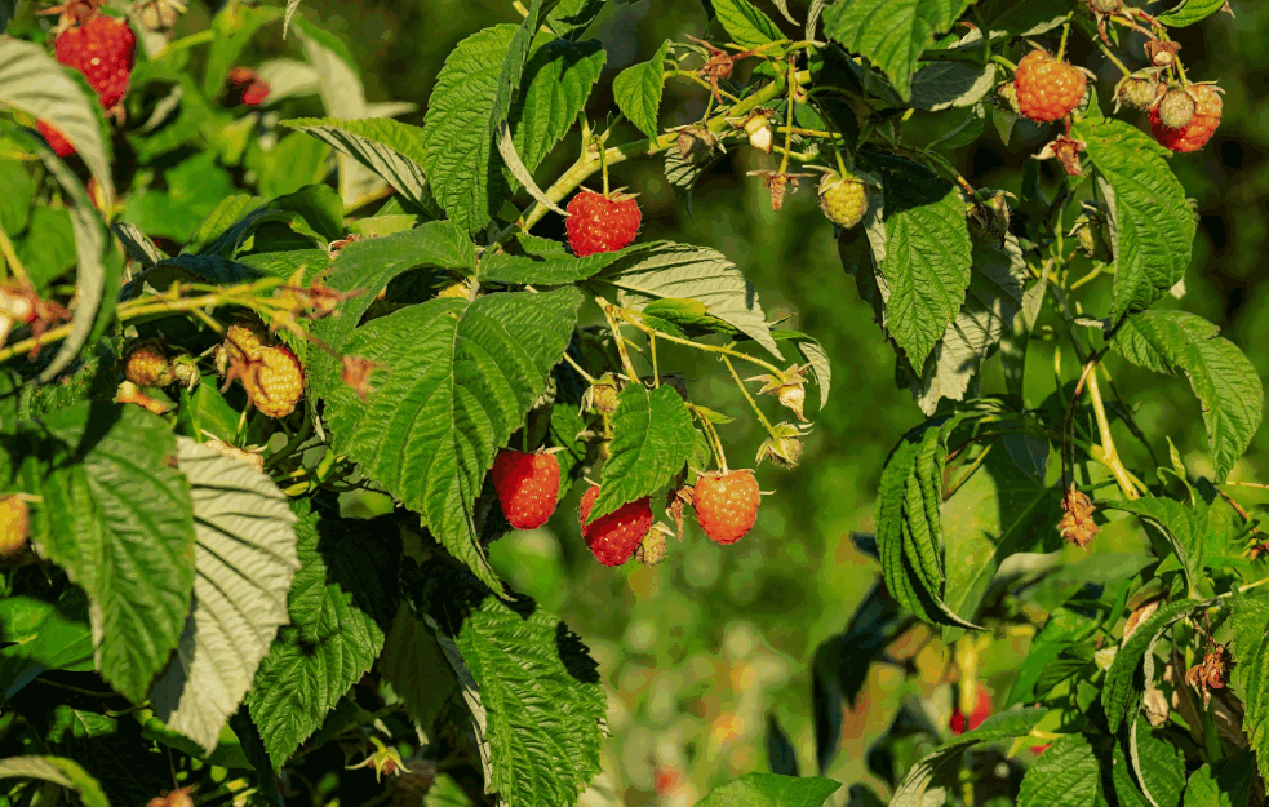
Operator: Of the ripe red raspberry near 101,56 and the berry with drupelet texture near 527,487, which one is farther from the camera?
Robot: The ripe red raspberry
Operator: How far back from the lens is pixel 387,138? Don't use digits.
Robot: Forty-five centimetres
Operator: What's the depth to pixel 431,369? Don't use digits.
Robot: Thirty-seven centimetres
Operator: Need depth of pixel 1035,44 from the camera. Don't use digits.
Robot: Forty-two centimetres
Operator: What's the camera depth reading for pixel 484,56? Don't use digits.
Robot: Forty-three centimetres
